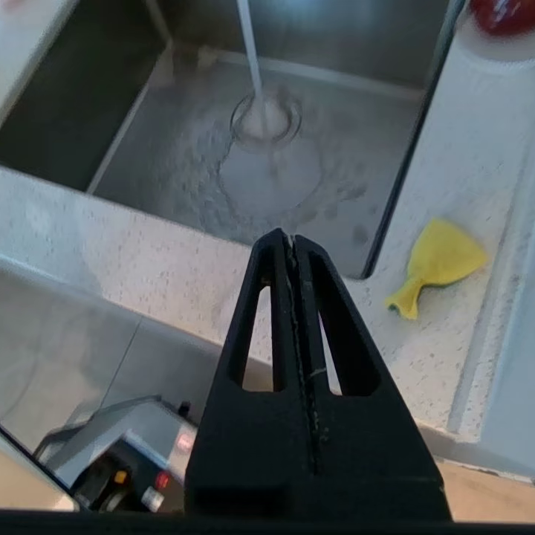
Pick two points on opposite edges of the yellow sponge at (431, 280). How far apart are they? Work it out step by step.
True size ≈ 10.4 cm
Edge pixels: (407, 319), (464, 230)
Size in pixels = √((464 − 407)² + (319 − 230)²) = 106 px
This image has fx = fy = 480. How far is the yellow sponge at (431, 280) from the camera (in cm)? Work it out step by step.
Depth = focal length × true size / size in pixels = 480 × 10.4 / 106 = 47.1 cm
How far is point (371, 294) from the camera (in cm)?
45.4
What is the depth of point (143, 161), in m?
0.790
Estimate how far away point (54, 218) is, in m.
0.538
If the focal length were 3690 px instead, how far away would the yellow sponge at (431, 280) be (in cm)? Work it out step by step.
Depth = focal length × true size / size in pixels = 3690 × 10.4 / 106 = 362.0 cm
